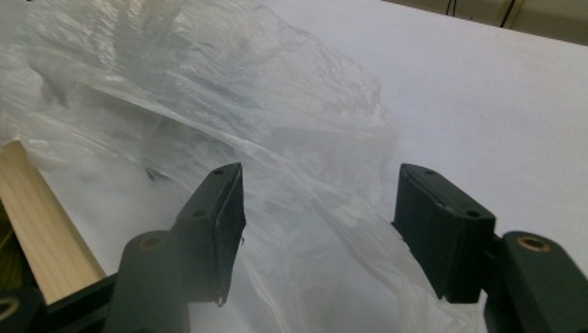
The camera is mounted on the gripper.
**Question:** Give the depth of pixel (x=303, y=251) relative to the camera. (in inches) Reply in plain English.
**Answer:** About 6.5 inches.

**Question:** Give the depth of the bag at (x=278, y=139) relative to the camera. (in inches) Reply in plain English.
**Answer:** About 8.2 inches.

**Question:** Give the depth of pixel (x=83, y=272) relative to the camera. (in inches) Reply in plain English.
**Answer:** About 6.6 inches.

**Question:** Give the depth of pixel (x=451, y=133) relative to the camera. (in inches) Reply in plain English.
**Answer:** About 9.6 inches.

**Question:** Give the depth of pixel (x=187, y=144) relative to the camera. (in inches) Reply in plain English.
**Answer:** About 7.7 inches.

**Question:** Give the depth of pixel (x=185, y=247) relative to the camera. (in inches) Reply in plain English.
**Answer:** About 2.8 inches.

